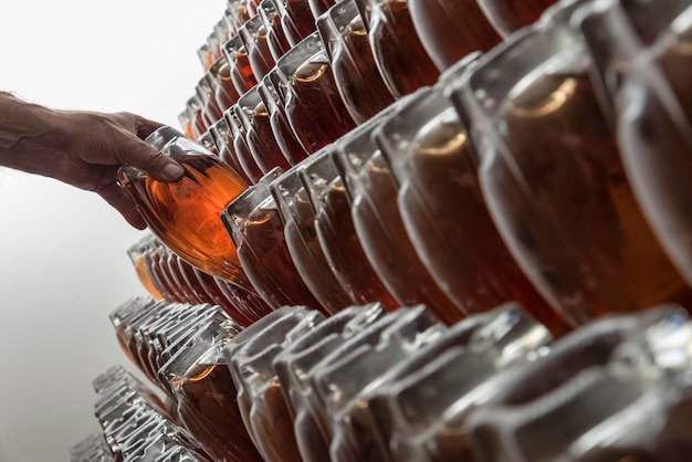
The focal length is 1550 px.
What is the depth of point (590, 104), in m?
0.889
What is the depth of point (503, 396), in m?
0.834
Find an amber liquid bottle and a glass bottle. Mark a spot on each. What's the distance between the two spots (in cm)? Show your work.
Amber liquid bottle: at (189, 205), depth: about 152.6 cm
Glass bottle: at (453, 207), depth: about 99.6 cm
Offset across the image: about 22.3 cm
Depth offset = 152.6 - 99.6 = 53.0 cm
Distance = sqrt(offset across the image^2 + depth offset^2) = sqrt(22.3^2 + 53.0^2) = 57.5 cm
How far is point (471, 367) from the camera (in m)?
0.882
